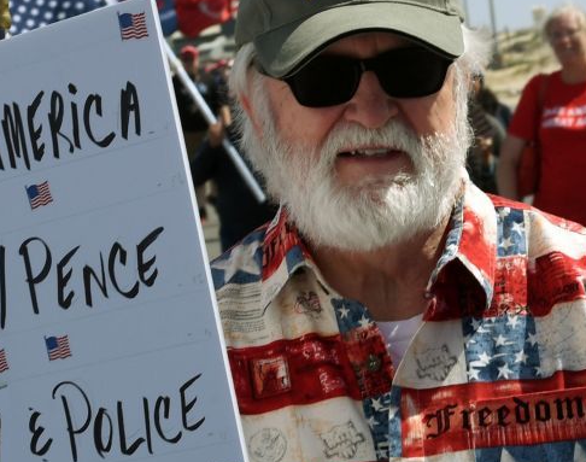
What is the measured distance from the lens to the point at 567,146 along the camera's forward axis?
330 inches

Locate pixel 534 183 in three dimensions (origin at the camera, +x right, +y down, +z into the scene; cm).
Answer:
(119, -23, 861)

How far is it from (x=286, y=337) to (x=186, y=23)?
1810 cm

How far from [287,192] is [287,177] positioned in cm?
2

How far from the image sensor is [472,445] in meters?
2.29

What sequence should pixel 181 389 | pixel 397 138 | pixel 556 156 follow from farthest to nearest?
pixel 556 156
pixel 397 138
pixel 181 389

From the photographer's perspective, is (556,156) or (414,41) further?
(556,156)

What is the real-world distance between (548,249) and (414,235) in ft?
0.68

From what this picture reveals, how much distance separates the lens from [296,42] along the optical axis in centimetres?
247

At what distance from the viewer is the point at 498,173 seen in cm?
873

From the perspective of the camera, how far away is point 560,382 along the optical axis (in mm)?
2291

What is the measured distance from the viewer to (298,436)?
235 centimetres

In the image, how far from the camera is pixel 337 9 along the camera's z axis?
245 centimetres

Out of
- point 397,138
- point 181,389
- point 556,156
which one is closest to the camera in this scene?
point 181,389

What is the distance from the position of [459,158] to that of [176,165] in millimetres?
576

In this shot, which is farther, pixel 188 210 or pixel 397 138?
pixel 397 138

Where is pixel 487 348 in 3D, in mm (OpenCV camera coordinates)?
(263, 158, 2347)

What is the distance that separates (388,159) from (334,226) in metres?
0.13

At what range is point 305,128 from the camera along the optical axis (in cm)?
257

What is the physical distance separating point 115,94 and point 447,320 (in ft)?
1.82

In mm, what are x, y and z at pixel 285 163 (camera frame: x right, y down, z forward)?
(-12, -102, 2634)

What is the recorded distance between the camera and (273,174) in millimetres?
2680

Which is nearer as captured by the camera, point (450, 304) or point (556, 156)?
point (450, 304)
